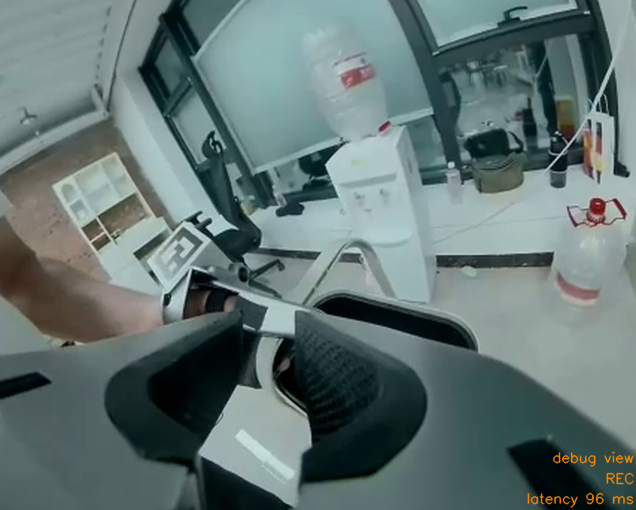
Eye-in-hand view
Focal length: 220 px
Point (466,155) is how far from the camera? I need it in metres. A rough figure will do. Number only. 1.3
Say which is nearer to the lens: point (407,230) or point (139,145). point (407,230)
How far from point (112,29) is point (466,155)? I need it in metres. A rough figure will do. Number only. 3.2
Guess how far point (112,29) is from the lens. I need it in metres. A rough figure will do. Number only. 0.8
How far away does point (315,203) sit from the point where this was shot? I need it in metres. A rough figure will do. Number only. 1.8
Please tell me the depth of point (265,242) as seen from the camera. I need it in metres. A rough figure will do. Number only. 2.1
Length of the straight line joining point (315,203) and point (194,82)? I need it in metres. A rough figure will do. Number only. 1.6
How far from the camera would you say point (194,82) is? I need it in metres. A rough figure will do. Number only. 1.4
